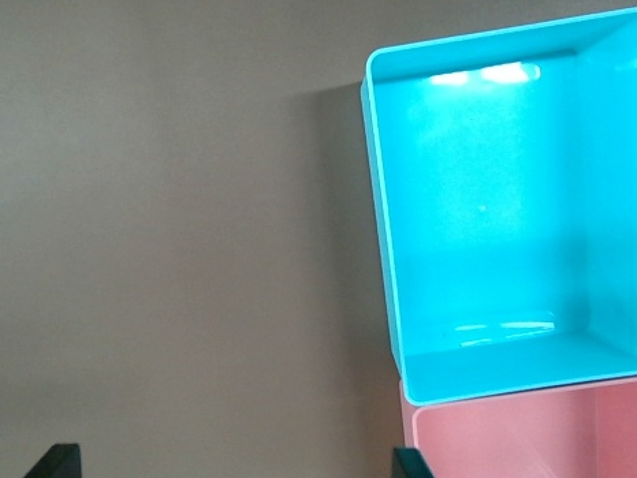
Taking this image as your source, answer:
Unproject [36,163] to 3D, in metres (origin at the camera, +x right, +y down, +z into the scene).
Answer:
(-0.289, -0.078, 0.523)

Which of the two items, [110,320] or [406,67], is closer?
[406,67]

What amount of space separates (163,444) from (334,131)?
1.281 feet

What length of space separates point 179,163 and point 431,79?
0.27 m

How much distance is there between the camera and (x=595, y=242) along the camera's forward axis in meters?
0.56

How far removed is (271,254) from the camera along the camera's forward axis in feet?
1.82

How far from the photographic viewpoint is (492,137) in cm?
55.4

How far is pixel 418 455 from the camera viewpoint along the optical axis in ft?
0.46

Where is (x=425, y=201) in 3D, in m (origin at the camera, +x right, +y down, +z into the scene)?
(0.109, -0.038, 0.559)

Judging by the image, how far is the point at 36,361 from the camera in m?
0.55

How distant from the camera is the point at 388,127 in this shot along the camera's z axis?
1.789 ft

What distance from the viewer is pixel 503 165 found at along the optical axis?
55.9 cm

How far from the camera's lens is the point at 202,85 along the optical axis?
0.53 metres

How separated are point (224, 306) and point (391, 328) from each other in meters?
0.17

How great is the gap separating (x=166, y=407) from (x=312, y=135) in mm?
334

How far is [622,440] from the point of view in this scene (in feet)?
1.83

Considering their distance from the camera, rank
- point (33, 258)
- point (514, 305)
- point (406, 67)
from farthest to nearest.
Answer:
1. point (514, 305)
2. point (33, 258)
3. point (406, 67)

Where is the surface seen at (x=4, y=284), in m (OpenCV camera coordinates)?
(-0.335, 0.048, 0.536)

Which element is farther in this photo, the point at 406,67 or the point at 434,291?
the point at 434,291

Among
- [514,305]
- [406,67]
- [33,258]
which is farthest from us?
[514,305]

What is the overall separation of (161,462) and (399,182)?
40.7 centimetres

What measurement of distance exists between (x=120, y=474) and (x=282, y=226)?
13.39 inches

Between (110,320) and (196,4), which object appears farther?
(110,320)
